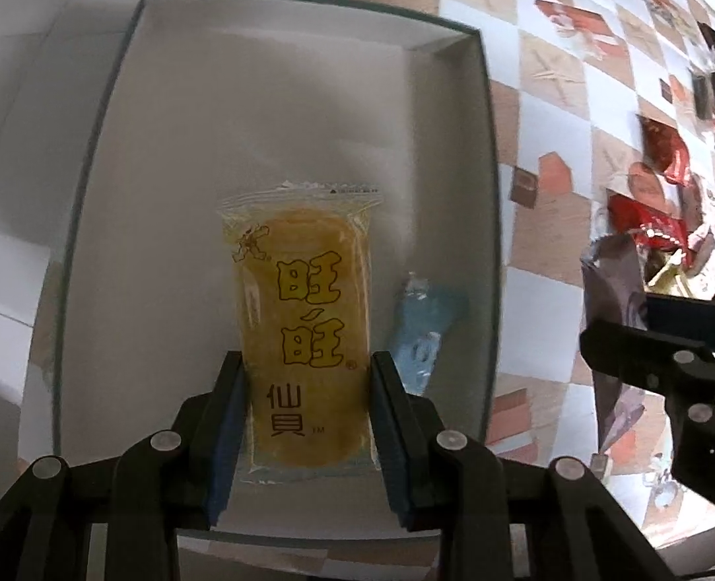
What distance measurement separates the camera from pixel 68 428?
155 millimetres

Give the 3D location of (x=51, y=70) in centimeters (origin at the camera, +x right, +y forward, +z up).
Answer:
(-75.4, 68.9, 54.9)

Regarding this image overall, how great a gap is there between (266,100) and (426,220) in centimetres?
11.3

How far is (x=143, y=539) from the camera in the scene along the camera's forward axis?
0.160 feet

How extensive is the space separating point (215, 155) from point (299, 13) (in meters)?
0.101

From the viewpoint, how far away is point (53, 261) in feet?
0.601

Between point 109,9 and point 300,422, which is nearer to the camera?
point 300,422

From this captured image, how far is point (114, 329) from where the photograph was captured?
0.184 metres

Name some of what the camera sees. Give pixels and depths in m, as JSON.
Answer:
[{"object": "blue packet", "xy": [423, 324], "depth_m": 0.202}, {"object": "grey tray", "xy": [278, 4], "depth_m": 0.189}, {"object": "yellow rice-cracker packet", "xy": [302, 327], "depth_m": 0.108}]

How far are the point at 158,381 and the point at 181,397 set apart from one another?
1.5cm

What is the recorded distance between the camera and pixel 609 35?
0.883 ft

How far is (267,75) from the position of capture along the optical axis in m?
0.209

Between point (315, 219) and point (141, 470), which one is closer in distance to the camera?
point (141, 470)

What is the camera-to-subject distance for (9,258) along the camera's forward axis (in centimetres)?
65.3

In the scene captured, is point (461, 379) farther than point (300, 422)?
Yes

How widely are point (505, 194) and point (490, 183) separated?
41mm

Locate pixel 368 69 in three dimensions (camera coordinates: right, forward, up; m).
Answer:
(0.010, 0.220, 0.133)

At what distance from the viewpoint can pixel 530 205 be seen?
0.776 ft
